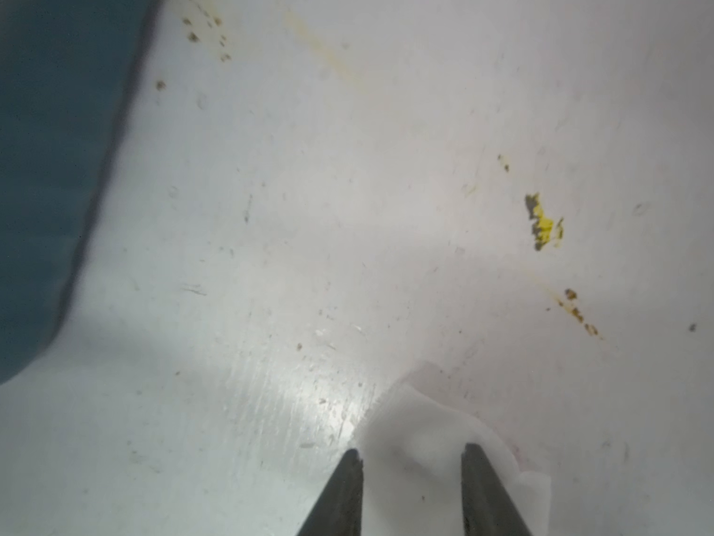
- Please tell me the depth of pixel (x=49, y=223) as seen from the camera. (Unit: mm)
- 105 millimetres.
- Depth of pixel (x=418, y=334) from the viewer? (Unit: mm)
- 97 millimetres.
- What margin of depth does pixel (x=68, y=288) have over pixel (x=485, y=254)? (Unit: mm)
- 34 millimetres.
